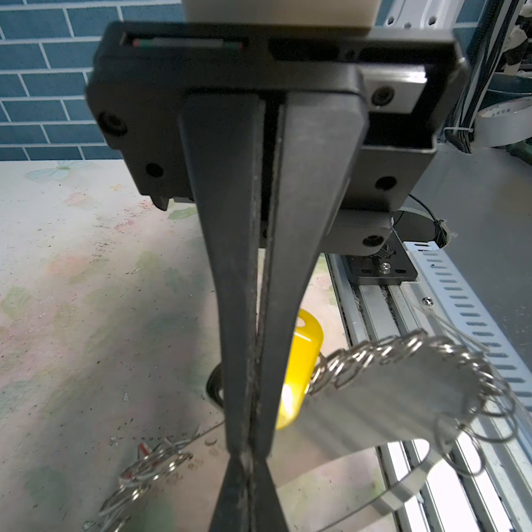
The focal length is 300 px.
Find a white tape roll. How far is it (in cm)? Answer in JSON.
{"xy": [509, 120], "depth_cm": 52.3}
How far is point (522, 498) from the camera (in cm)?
18.1
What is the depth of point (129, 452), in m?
0.205
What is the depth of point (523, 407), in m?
0.218
